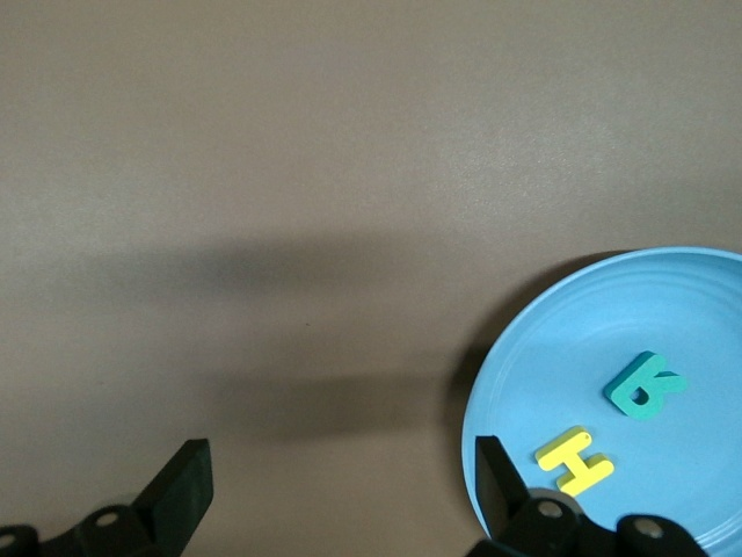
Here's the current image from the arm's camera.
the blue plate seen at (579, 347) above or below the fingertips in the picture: Above.
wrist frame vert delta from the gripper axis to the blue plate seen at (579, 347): 16 mm up.
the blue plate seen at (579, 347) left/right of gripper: Right.
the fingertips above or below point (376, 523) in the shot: Above.
